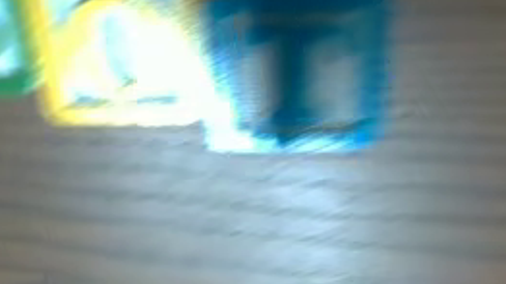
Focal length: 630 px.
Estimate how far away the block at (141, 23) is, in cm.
11.1
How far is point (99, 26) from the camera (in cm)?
10.8
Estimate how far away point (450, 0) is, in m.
0.128
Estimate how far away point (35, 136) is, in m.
0.158
